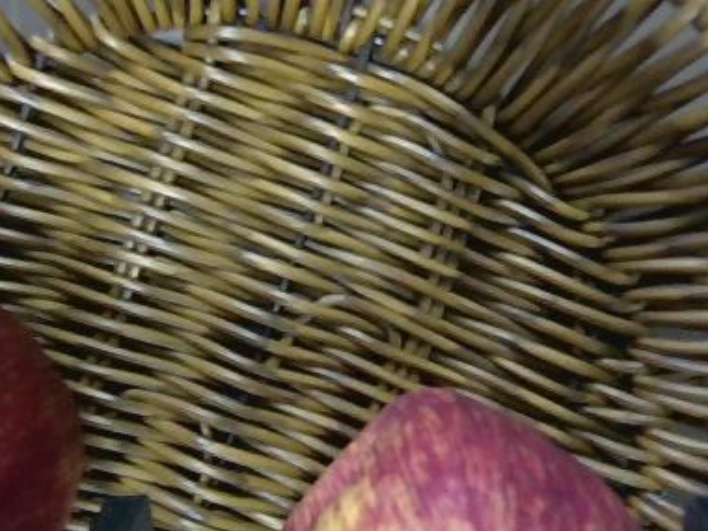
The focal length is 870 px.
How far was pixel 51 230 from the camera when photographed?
197 mm

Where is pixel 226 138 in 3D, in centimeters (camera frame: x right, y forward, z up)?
(-2.9, 19.5, 2.9)

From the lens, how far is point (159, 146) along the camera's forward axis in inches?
7.71

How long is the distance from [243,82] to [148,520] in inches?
3.80

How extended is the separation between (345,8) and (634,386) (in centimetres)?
10.5

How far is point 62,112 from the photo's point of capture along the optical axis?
192 millimetres

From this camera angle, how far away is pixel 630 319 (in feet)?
0.640

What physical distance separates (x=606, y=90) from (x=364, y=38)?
51 millimetres

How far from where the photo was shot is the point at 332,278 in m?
0.199

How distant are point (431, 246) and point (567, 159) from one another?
0.035 metres

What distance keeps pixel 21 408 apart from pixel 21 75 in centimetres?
7.6

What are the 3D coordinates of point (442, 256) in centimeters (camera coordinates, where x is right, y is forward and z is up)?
(2.0, 19.7, 0.2)

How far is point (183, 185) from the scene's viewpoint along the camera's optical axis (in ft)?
0.647

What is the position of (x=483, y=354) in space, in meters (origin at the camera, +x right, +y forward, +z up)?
(0.030, 0.200, -0.020)

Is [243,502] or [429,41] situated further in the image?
[243,502]

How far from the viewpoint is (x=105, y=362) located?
0.202 meters

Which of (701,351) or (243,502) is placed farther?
(243,502)

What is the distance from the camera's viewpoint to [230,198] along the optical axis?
196 millimetres

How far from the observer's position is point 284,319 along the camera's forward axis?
0.652 ft

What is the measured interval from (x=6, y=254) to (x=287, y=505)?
88 mm
